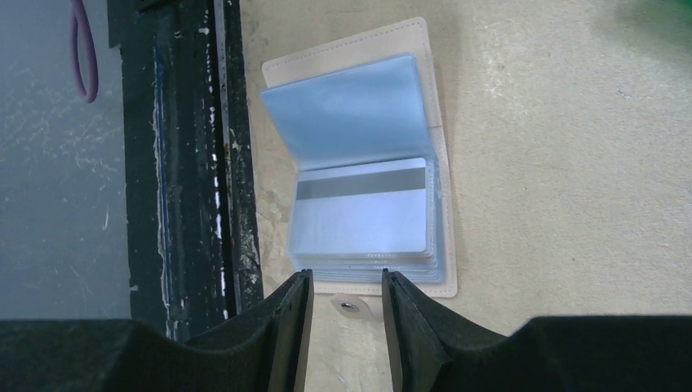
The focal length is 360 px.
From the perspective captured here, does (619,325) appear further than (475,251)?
No

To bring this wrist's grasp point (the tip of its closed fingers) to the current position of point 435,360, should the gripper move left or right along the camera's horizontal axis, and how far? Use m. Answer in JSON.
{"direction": "right", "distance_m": 0.017}

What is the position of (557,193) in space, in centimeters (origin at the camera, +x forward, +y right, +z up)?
(18.7, 10.9, 0.3)

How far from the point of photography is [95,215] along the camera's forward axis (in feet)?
1.14

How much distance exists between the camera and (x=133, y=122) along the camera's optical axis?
0.33 meters

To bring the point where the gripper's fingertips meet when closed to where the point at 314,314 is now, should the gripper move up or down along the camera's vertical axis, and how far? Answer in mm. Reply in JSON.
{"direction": "down", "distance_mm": 44}

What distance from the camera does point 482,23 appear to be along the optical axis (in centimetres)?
20.6

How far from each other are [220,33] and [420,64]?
0.18 metres

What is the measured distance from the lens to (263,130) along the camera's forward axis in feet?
0.90

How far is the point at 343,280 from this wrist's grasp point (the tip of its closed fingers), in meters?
0.09

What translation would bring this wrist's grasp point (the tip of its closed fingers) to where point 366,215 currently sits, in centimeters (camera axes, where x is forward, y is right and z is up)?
(6.1, 1.1, 2.7)

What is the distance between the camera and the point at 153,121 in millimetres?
318

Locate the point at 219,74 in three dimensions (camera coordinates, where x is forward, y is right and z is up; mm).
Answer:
(294, -111, 104)

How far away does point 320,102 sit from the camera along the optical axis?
0.20 m

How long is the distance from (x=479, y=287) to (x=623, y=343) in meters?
0.18

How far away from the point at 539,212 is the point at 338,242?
0.370 feet

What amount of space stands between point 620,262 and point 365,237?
130mm

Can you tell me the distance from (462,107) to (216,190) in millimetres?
198

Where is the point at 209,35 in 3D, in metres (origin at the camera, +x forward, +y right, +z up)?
(0.300, -0.122, 0.140)

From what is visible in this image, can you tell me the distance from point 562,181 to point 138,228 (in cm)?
33.6

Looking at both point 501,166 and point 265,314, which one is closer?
point 265,314

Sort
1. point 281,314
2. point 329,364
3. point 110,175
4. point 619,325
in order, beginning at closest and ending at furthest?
1. point 619,325
2. point 281,314
3. point 329,364
4. point 110,175

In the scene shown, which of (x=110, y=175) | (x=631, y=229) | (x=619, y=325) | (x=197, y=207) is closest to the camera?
(x=619, y=325)

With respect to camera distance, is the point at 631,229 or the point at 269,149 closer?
the point at 631,229

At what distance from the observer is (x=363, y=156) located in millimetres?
215

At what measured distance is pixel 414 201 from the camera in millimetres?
197

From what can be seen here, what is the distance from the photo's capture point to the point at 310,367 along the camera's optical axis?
24.7 cm
